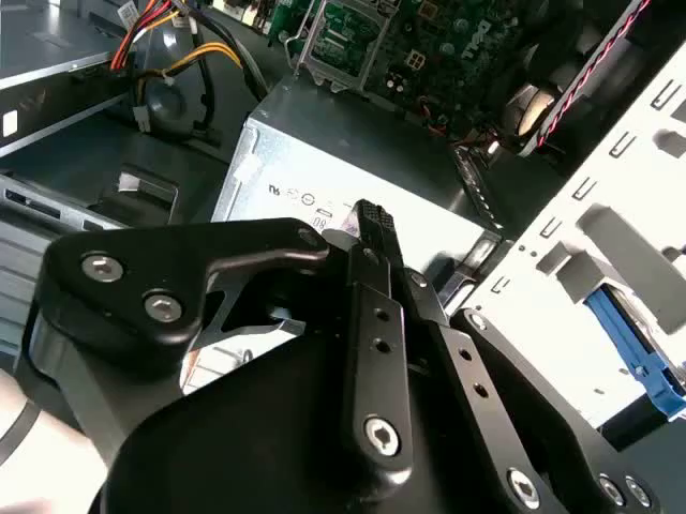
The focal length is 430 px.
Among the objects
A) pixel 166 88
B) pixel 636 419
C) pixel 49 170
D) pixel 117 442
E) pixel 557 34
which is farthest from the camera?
pixel 636 419

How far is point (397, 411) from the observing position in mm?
69

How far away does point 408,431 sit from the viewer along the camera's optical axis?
6.6cm

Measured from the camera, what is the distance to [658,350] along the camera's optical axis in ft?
1.003

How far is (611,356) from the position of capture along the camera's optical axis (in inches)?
18.59

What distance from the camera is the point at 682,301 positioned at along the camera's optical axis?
0.270 meters

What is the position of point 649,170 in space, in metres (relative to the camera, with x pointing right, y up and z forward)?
(0.256, 0.070, 0.350)

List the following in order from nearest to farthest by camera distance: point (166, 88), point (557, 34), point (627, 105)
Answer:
point (627, 105) → point (557, 34) → point (166, 88)

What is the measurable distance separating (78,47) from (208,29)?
0.085 metres

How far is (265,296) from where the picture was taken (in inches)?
4.39

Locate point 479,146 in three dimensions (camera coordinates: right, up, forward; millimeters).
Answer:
(105, 83, 323)

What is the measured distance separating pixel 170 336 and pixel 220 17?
28.7cm

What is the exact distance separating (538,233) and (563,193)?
2.2 centimetres

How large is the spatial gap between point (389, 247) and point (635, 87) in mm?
124

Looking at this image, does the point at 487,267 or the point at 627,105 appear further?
the point at 487,267

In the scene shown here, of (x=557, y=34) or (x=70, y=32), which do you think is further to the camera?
(x=70, y=32)

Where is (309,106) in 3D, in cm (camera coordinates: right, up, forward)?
(-1.9, 8.5, 24.3)

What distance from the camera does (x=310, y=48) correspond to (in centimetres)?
28.1

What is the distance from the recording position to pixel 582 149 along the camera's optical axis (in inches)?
7.28

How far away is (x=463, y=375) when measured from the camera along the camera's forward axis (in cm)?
8.5

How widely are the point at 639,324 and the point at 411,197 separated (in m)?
0.248

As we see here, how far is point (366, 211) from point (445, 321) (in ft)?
0.203
